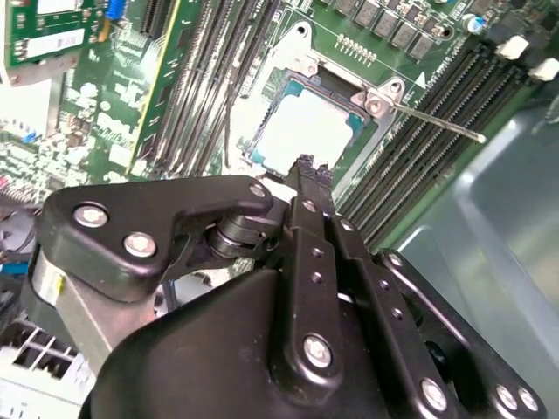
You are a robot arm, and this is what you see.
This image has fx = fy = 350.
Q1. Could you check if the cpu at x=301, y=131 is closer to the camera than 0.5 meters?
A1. Yes.

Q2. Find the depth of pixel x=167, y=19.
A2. 0.170 meters.

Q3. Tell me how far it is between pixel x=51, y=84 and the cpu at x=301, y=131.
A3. 0.140 meters.

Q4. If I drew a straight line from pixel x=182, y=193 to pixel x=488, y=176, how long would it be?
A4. 0.170 meters.

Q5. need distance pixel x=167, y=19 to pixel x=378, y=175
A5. 0.140 meters.

